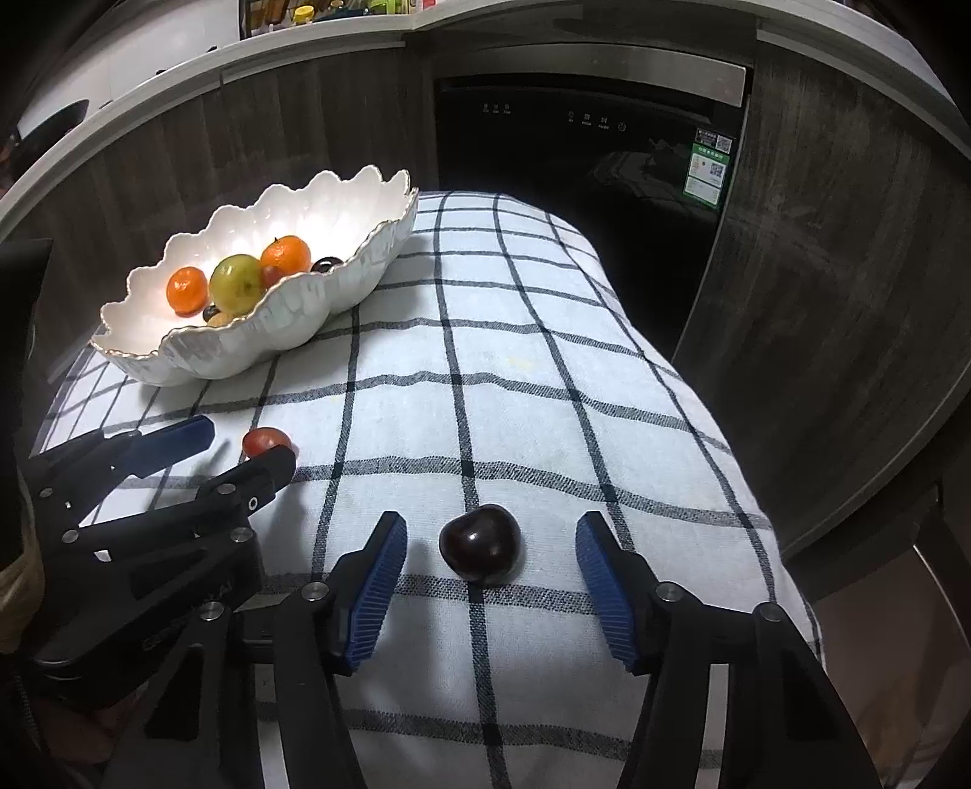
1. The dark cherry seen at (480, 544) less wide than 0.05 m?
Yes.
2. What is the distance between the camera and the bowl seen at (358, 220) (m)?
0.293 m.
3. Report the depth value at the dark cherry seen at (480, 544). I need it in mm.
Maybe 117 mm.
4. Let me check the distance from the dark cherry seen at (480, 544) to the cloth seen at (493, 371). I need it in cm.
Approximately 10.2 cm.
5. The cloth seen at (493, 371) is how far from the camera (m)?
0.195 m.
